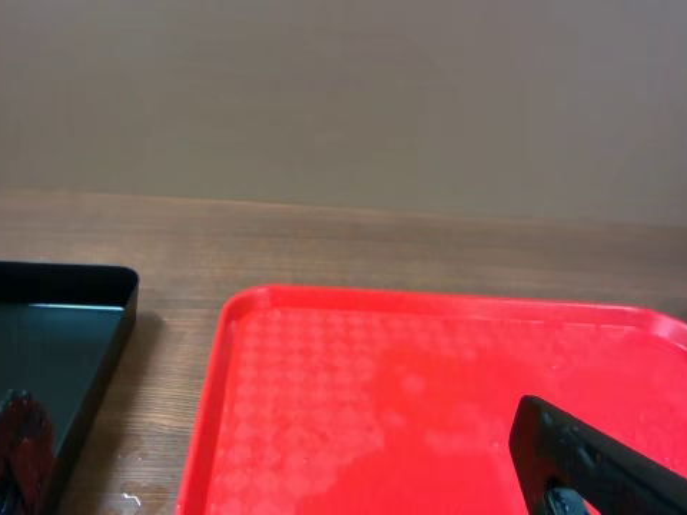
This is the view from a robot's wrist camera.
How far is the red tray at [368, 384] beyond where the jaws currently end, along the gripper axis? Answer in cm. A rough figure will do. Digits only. 19
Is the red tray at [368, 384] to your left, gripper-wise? no
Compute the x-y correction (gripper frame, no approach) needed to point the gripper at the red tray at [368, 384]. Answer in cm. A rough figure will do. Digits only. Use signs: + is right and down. [6, 16]
